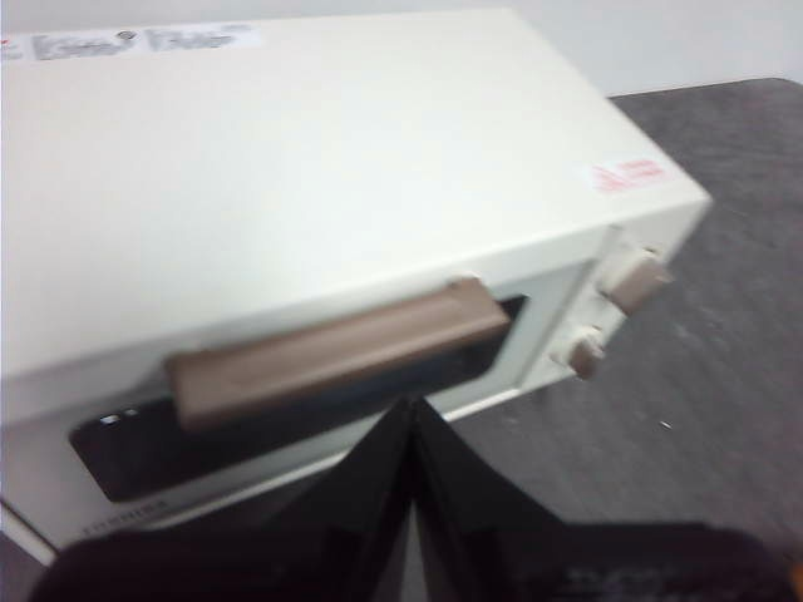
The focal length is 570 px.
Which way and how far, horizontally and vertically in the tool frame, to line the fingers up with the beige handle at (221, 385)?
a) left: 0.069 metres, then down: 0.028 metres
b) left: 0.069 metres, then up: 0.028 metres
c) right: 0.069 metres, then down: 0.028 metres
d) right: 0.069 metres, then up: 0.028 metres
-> a)
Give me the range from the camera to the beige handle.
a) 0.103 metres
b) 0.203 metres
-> b)
